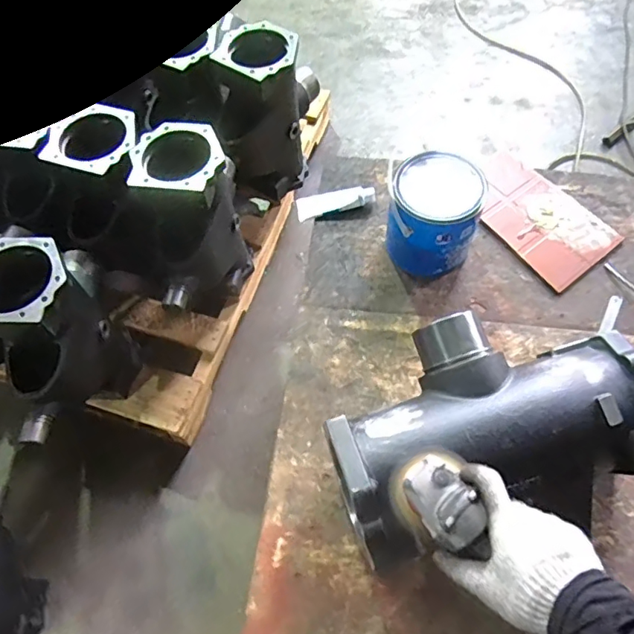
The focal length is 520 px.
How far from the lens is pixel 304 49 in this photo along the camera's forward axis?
81.72 inches

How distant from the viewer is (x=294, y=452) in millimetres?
825

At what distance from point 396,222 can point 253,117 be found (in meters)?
0.67

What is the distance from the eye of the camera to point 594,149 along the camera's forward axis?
1.85 meters

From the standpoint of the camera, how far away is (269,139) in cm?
140.0

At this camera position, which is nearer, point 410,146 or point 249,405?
point 249,405

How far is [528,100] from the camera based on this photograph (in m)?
2.00

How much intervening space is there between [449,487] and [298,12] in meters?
2.34

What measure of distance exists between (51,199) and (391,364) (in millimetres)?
809

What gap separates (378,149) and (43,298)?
1286 mm

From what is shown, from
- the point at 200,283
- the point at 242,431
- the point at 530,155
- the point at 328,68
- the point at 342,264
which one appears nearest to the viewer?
the point at 342,264

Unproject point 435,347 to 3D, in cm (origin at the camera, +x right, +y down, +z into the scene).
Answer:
(16.4, 4.2, 72.5)

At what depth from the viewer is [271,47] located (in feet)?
4.28

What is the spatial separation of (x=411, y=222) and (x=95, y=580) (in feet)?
3.55

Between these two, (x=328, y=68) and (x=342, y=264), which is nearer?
(x=342, y=264)

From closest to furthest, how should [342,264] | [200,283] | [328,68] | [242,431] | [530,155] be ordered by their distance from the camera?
[342,264] → [200,283] → [242,431] → [530,155] → [328,68]

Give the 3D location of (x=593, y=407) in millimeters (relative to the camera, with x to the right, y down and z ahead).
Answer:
(341, 111, 647)

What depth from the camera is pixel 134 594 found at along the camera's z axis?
4.002 ft

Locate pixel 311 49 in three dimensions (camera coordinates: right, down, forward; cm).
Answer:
(-2.2, -106.0, 207.9)

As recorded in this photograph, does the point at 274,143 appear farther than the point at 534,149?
No

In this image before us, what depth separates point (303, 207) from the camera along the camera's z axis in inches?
41.27

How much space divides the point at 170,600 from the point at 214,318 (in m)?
0.67

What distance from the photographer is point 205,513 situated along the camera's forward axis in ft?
4.11
